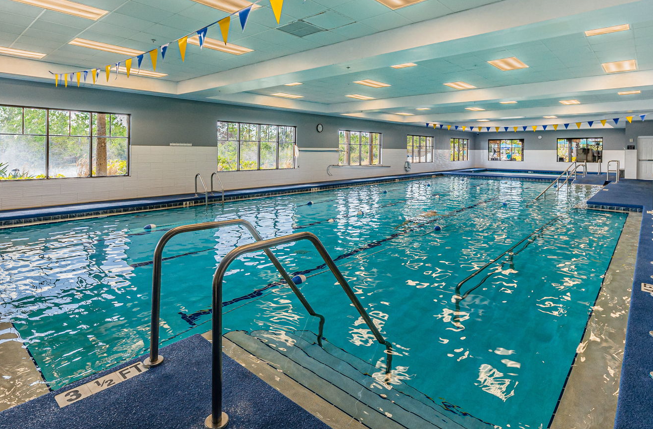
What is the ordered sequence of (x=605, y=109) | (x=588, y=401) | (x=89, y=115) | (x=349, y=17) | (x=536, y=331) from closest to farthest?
(x=588, y=401)
(x=536, y=331)
(x=349, y=17)
(x=89, y=115)
(x=605, y=109)

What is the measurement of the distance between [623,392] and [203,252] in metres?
5.13

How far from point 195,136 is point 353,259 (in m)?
8.17

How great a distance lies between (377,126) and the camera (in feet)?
59.8

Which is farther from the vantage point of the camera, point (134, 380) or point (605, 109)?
point (605, 109)

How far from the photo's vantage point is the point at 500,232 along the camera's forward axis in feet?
22.4

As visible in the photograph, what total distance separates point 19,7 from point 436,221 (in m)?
7.61

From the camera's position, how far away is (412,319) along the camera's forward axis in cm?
339

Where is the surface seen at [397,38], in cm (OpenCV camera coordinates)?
(112, -275, 578)

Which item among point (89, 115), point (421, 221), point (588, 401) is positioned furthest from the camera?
point (89, 115)

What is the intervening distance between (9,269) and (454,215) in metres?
7.94

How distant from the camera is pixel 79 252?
5.72 meters

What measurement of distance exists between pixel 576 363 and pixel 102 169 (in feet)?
35.9

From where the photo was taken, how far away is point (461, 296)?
3.86m

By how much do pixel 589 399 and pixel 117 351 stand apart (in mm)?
3086

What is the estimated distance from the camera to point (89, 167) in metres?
9.95

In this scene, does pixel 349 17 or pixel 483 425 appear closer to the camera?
pixel 483 425

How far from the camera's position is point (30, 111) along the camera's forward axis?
29.5 ft

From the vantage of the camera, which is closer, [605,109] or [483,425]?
[483,425]

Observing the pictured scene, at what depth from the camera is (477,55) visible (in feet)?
23.8

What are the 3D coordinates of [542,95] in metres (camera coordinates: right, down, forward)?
(6.14, -3.38, 10.31)

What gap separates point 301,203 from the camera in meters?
10.5

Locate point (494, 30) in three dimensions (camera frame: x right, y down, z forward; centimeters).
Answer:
(218, -238, 470)
